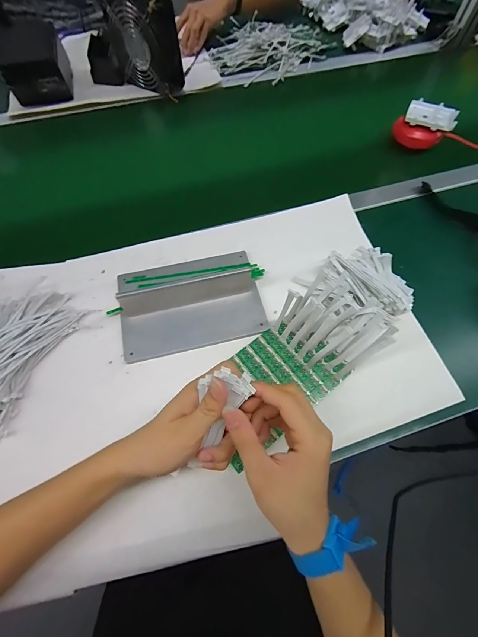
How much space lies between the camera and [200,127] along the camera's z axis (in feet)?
2.24

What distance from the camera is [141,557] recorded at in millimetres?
320

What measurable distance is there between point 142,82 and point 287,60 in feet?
1.20

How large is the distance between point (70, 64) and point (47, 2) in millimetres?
1415

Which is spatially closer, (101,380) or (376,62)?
(101,380)

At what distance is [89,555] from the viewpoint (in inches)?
11.97

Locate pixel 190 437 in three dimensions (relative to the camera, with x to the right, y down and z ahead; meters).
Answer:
(-0.041, 0.100, 0.243)

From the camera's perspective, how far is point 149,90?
2.189ft

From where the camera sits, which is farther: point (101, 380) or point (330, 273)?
point (330, 273)

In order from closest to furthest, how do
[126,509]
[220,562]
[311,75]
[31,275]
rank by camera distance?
[126,509], [220,562], [31,275], [311,75]

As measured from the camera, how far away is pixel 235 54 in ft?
2.38

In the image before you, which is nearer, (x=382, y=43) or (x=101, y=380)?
(x=101, y=380)

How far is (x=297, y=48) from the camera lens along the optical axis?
28.83 inches

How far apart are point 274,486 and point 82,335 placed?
0.31 meters

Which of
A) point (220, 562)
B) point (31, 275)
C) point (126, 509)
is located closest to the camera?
point (126, 509)

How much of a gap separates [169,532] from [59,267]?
0.39m

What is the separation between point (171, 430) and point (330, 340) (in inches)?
8.57

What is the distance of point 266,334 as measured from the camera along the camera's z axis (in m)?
0.39

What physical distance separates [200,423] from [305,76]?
88.8cm

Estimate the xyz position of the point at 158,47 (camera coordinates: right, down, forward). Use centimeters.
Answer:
(-16.6, -55.9, 59.3)

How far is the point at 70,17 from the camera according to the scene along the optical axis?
5.108 ft

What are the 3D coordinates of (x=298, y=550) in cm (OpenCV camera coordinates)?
(4.8, 18.9, 23.5)

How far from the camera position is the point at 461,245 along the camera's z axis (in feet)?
1.65
